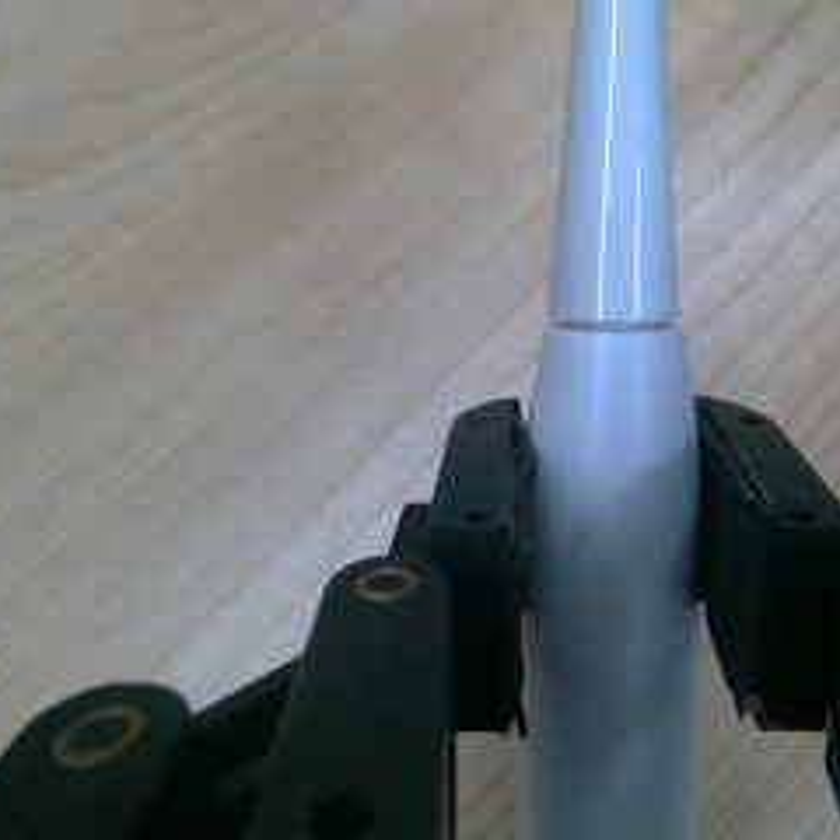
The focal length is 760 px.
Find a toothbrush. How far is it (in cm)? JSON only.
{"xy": [614, 607], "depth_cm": 9.1}
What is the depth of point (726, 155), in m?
0.162
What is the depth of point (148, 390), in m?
0.161
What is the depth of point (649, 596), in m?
0.091
